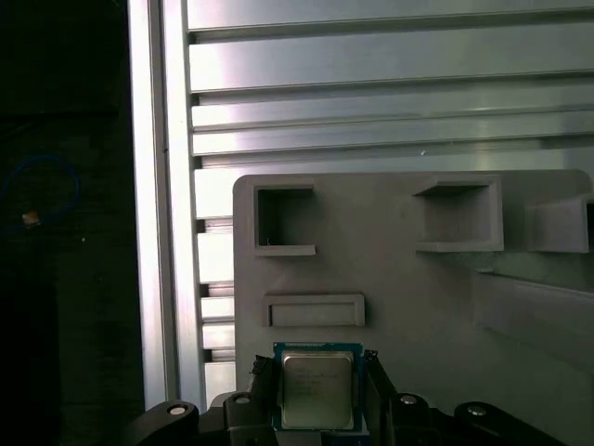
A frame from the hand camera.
sensor-to-small flat silver-topped cpu located at [317, 391] distance:
0.147 m
distance from camera to the point at [111, 334]:
1.063 m
the grey plastic tray located at [418, 308] depth value:
0.219 m
farther of the point at [548, 46] and the point at [19, 150]:
the point at [19, 150]
viewer distance to the point at [200, 56]:
0.231 m
